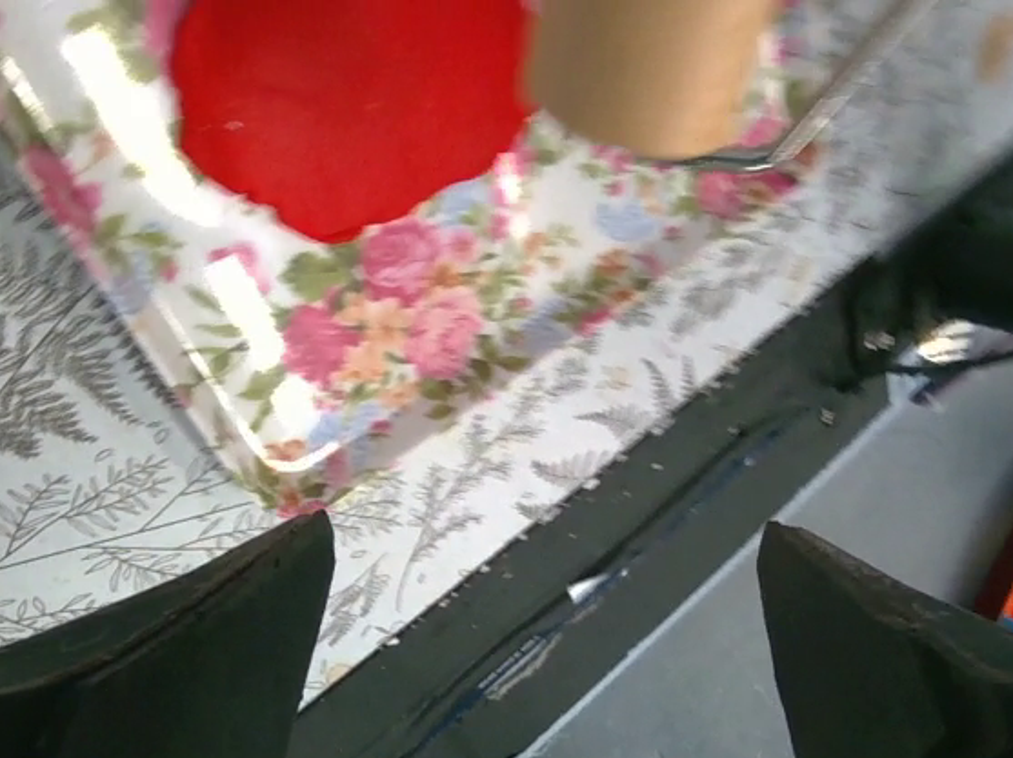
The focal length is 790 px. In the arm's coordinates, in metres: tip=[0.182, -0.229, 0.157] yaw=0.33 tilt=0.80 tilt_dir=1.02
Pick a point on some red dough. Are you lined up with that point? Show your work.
Red dough: at (351, 108)
Going straight down, the gripper lands at: (274, 365)
Gap right in the image ≈ 0.031 m
Gap up in the image ≈ 0.077 m
Image right, in the arm's axes = (cos(yaw), sin(yaw)) = (cos(0.33), sin(0.33)) = (0.946, 0.324)
Image up, in the arm's axes = (-sin(yaw), cos(yaw)) = (-0.324, 0.946)
Move = gap right × image right + gap up × image up = 0.031 × (0.946, 0.324) + 0.077 × (-0.324, 0.946) = (0.004, 0.083) m
Goal = tip + move = (0.182, -0.229) + (0.004, 0.083) = (0.186, -0.146) m
Length of the move = √(0.004² + 0.083²) = 0.083 m
Lined up (within 0.02 m)? 0.083 ≥ 0.02, so no
